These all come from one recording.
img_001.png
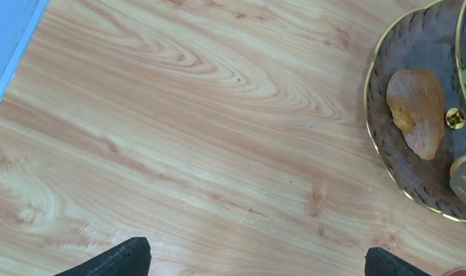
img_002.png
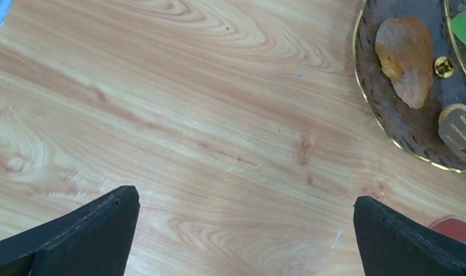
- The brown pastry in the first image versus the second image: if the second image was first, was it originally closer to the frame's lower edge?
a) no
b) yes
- a)
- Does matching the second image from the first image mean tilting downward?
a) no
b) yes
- b)
